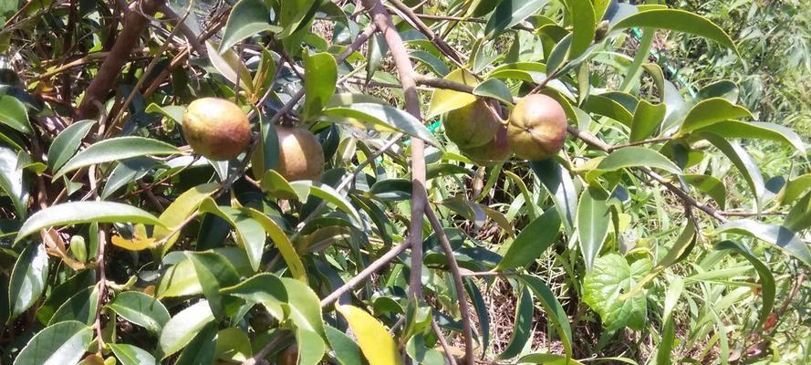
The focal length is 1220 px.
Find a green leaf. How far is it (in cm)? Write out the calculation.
Location: (84, 215)
Opposite edges: (25, 221), (153, 215)
Apparent span = sqrt((153 - 25)**2 + (221 - 215)**2) = 128 px
Physical span ~ 6.9 cm
Depth = focal length * physical span / apparent span = 1220 * 6.9 / 128 = 65.8 cm
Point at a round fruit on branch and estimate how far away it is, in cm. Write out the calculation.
Location: (216, 129)
Opposite edges: (186, 111), (247, 146)
Apparent span = sqrt((247 - 186)**2 + (146 - 111)**2) = 70 px
Physical span ~ 4.0 cm
Depth = focal length * physical span / apparent span = 1220 * 4.0 / 70 = 69.7 cm
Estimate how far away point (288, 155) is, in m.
0.72
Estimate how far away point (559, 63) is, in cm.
73.4
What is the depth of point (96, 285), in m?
0.78
